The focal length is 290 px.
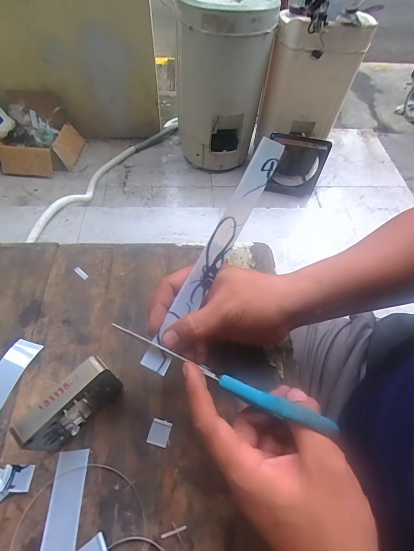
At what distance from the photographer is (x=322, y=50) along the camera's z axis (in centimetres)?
124.7

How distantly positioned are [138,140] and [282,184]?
102.5 centimetres

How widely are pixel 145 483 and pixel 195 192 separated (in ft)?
5.168

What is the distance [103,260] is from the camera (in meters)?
0.373

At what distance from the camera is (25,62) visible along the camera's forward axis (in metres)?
1.556

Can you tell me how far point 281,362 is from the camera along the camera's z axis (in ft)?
1.042

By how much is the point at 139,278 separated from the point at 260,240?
98.5 cm

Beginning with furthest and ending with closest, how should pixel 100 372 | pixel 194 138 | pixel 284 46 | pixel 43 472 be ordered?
pixel 194 138 → pixel 284 46 → pixel 43 472 → pixel 100 372

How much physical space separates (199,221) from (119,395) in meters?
1.078

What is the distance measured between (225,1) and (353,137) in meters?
1.309

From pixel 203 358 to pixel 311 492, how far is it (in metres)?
0.124

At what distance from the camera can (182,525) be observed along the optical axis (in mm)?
247

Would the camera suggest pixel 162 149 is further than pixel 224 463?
Yes

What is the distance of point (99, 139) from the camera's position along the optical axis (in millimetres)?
1940

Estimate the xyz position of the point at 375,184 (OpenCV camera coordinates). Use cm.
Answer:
(104.5, -56.6, 181.5)

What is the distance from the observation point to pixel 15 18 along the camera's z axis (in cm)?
139.3

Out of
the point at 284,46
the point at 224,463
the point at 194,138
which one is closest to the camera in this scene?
the point at 224,463

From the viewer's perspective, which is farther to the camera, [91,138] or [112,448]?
[91,138]

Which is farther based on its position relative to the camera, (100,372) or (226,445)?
(100,372)

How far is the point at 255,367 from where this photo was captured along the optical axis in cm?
31.7

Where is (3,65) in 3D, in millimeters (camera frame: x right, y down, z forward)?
(-1127, -1167, 1572)

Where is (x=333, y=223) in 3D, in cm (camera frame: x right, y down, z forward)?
(56.1, -23.2, 130.7)

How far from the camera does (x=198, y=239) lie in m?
1.282
